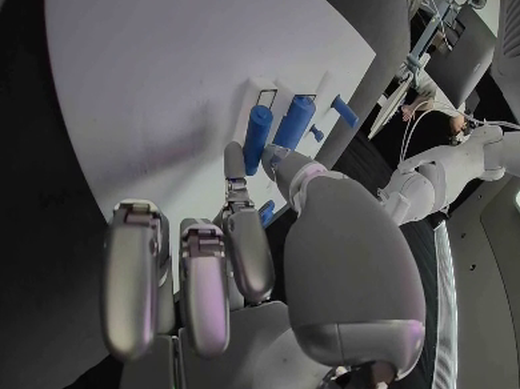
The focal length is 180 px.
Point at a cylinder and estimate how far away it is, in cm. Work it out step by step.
Location: (300, 113)
Opposite edges: (284, 116), (305, 127)
Apparent size = sqrt((305 - 284)**2 + (127 - 116)**2) = 24 px
Real size ~ 2.1 cm
Distance = focal length * real size / apparent size = 180 * 2.1 / 24 = 15.8 cm
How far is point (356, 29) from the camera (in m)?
0.166
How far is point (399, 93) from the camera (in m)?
1.190
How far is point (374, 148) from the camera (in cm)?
219.1
